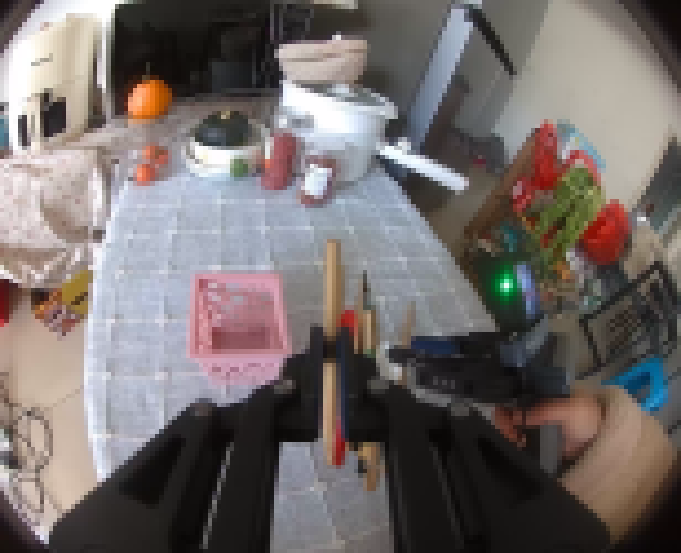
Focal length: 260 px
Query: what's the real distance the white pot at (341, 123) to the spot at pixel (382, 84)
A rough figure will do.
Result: Around 316mm
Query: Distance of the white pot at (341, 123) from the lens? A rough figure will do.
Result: Around 396mm
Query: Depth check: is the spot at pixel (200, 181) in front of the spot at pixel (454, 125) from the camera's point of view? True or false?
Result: True
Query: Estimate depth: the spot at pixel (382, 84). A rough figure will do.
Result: Around 560mm
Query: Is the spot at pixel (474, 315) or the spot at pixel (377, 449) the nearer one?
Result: The spot at pixel (377, 449)
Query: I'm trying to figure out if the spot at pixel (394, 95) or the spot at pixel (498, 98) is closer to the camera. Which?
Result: The spot at pixel (394, 95)
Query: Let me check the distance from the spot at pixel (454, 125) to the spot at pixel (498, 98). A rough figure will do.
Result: Around 452mm
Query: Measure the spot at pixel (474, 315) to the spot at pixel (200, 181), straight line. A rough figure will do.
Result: Around 534mm
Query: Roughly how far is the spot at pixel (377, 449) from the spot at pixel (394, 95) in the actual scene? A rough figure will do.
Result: Around 725mm
